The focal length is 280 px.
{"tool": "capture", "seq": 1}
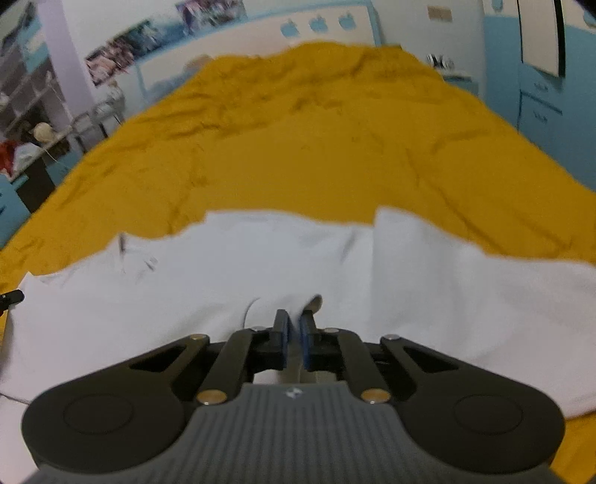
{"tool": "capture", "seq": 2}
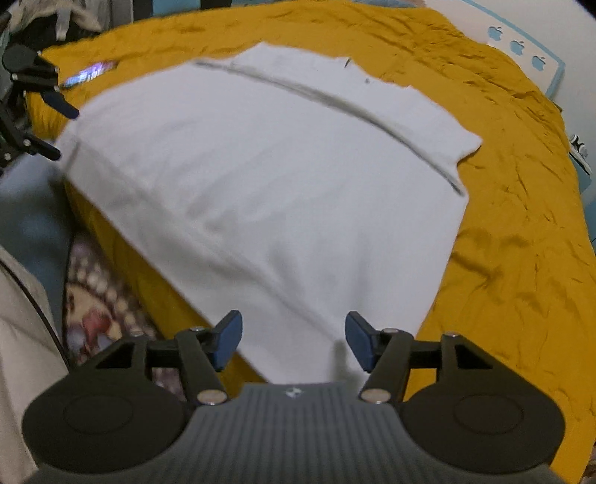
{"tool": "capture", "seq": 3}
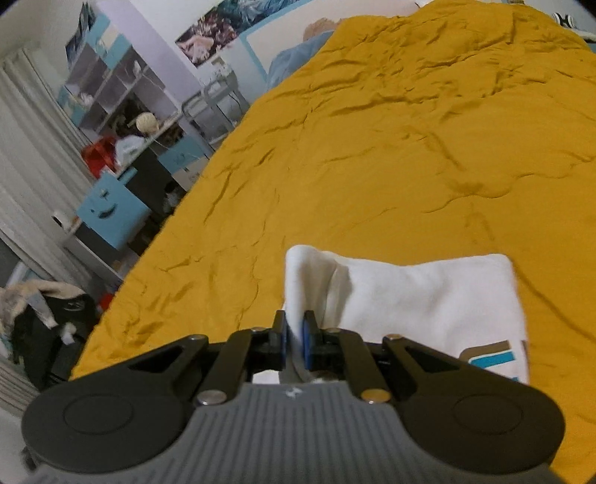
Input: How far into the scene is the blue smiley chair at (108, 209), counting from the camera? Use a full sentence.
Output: From the lens, the blue smiley chair at (108, 209) is about 1.502m away.
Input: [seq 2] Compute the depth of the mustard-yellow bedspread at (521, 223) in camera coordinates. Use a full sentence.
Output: The mustard-yellow bedspread at (521, 223) has a depth from the camera of 0.315m.
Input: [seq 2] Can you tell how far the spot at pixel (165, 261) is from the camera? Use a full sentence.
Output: The distance between the camera and the spot at pixel (165, 261) comes out to 0.206m.
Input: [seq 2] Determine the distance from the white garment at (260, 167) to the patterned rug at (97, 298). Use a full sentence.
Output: The actual distance between the white garment at (260, 167) and the patterned rug at (97, 298) is close to 0.246m.
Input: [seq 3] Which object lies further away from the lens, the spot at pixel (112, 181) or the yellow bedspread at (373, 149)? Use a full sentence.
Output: Of the pair the spot at pixel (112, 181) and the yellow bedspread at (373, 149), the one farther out is the spot at pixel (112, 181).
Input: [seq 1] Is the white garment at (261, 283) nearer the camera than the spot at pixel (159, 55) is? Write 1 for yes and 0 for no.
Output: 1
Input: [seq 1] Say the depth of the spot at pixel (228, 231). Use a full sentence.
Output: Measured from the camera, the spot at pixel (228, 231) is 0.317m away.
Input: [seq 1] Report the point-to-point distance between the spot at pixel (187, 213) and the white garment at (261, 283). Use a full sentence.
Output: The 3D distance between the spot at pixel (187, 213) and the white garment at (261, 283) comes to 0.208m.
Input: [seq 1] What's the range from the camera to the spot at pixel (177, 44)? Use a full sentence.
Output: The spot at pixel (177, 44) appears at a camera distance of 1.300m.
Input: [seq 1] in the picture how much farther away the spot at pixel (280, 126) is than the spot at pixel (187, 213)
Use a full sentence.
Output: The spot at pixel (280, 126) sits deeper in the scene than the spot at pixel (187, 213), by 0.213m.
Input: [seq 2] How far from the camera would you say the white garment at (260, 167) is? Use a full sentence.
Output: The depth of the white garment at (260, 167) is 0.249m.
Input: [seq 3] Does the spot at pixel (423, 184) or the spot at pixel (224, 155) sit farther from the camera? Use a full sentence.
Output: Measured from the camera, the farther of the spot at pixel (423, 184) and the spot at pixel (224, 155) is the spot at pixel (224, 155).
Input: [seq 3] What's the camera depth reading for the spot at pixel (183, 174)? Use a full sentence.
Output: The image puts the spot at pixel (183, 174) at a depth of 1.859m.
